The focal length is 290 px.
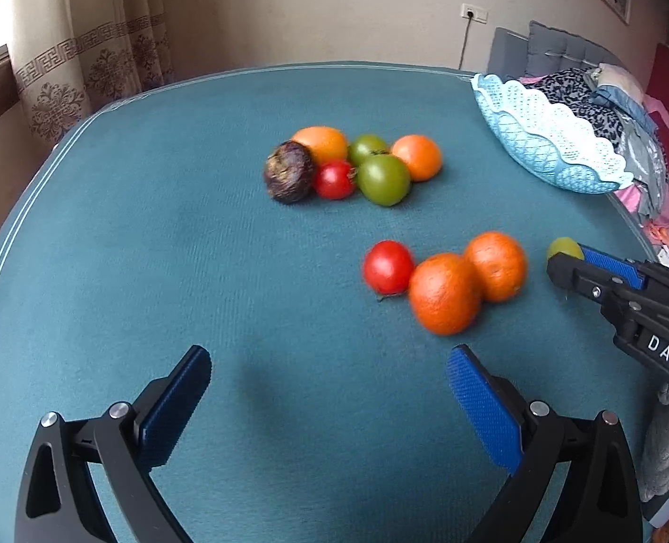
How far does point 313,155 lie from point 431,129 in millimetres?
173

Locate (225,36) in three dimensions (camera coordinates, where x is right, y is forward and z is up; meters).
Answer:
(-0.487, 0.931, 1.067)

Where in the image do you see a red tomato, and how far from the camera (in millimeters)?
(334,178), 180 millimeters

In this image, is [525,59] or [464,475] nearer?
[464,475]

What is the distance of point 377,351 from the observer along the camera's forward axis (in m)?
0.13

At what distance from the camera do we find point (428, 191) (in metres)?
0.21

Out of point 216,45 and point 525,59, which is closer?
point 216,45

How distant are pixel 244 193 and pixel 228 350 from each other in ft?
0.37

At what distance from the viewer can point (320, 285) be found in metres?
0.15

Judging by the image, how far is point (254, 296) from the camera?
14.7cm

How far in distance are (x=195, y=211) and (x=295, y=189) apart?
7.2 centimetres

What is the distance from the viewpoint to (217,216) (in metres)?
0.18

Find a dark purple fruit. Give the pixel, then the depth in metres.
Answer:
(289,172), 0.170 metres

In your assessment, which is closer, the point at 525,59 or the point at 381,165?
the point at 381,165

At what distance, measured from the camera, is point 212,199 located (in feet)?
0.62

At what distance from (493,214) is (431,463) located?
17.7 cm

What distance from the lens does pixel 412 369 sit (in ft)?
0.42

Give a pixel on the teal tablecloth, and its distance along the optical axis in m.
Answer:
(189, 264), 0.155 m

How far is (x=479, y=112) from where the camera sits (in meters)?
0.32

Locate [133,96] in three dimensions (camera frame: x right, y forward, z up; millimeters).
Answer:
(-355, 356, 311)
